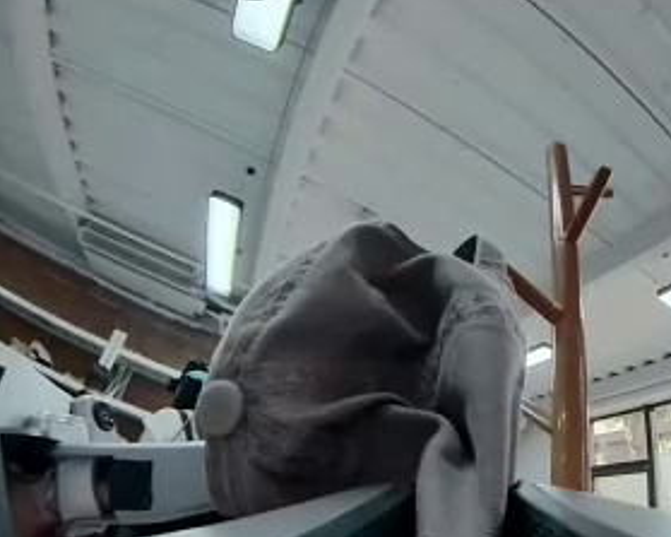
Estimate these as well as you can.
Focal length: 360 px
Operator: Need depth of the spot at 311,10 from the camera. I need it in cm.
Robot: 160.8
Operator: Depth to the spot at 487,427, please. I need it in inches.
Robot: 3.3
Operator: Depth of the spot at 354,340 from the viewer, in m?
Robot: 0.118
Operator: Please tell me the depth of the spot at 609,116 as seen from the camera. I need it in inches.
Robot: 53.3
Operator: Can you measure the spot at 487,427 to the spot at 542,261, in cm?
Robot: 257.7
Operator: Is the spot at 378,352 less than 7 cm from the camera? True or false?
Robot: False
